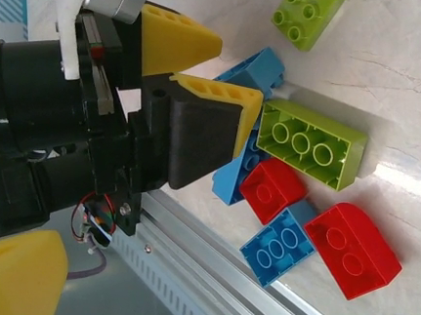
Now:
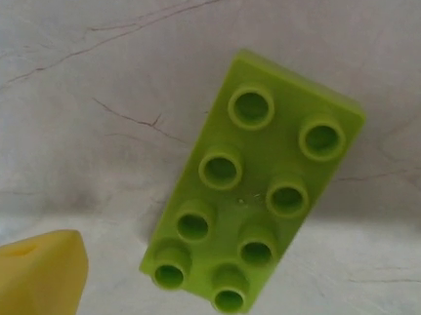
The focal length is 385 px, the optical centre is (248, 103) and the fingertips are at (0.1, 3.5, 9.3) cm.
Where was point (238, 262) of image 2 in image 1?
[301, 15]
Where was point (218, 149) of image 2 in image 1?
out of view
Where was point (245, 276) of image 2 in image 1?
[302, 22]
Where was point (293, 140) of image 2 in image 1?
out of view
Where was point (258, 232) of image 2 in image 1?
[311, 1]
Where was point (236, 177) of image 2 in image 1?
out of view
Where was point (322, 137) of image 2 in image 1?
out of view
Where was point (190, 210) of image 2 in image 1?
out of view
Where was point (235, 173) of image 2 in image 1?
out of view
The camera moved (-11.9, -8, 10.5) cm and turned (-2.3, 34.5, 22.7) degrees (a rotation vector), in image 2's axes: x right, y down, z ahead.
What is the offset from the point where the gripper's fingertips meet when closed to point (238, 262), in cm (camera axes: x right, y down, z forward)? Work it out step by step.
Same point in image 1: (301, 15)
Lens distortion: small
With the camera's turn undone = (301, 15) rotated by (2.3, -34.5, -22.7) degrees = (10, 21)
Disparity in y = 21 - 262 = -241 px
Pixels from centre = 21 - 103 = -82 px
Depth = (focal length · move down - pixels from centre · move ahead) / disparity = (385 · (-8) - (-82) · 10.5) / (-241) = (-3080 - (-861)) / (-241) = -2219 / (-241) = 9.2 cm
Right of the camera = (x - centre x) · depth / focal length = (238 - 248) · 9.2 / 385 = -0.2 cm
Down from the camera = (y - centre y) · depth / focal length = (262 - 103) · 9.2 / 385 = 3.8 cm
Offset = (right, down, depth) - fingertips = (-0.2, 3.8, 9.2) - (0.1, 3.5, 9.3) = (-0.3, 0.3, -0.1) cm
Between the fingers? yes
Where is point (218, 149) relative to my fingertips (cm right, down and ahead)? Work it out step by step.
Same point in image 1: out of view, so can't triangulate
Depth by eye ≈ 8.3 cm
Right of the camera = (x - centre x) · depth / focal length = (218 - 248) · 8.3 / 385 = -0.6 cm
Down from the camera = (y - centre y) · depth / focal length = (149 - 103) · 8.3 / 385 = 1.0 cm
Offset = (right, down, depth) - fingertips = (-0.6, 1.0, 8.3) - (0.1, 3.5, 9.3) = (-0.7, -2.5, -1.0) cm
Between the fingers? no
